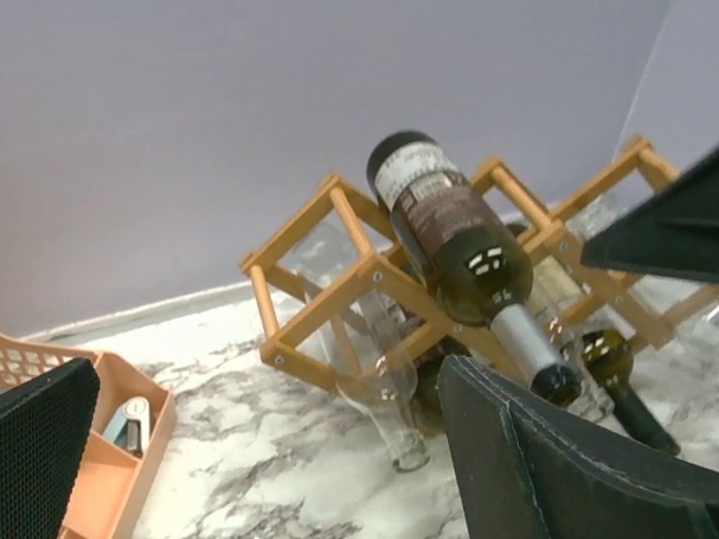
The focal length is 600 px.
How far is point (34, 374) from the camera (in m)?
0.621
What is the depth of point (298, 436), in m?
0.608
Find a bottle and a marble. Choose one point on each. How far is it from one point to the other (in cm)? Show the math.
Bottle: at (469, 259), depth ≈ 42.3 cm
Marble: at (288, 532), depth ≈ 53.2 cm
Offset across the image ≈ 26.9 cm
Depth offset = 53.2 - 42.3 = 10.9 cm
Distance = sqrt(offset across the image^2 + depth offset^2) = sqrt(26.9^2 + 10.9^2) = 29.0 cm
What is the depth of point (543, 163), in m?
0.864
